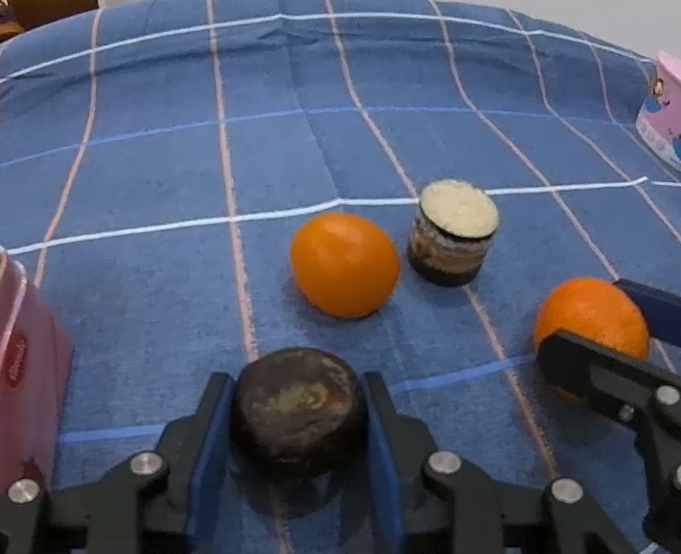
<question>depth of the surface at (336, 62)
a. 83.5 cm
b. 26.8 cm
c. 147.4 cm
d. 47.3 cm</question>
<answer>b</answer>
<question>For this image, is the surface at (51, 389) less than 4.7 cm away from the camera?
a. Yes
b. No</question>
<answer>b</answer>
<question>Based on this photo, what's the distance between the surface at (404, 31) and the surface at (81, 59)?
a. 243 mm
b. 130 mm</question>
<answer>a</answer>
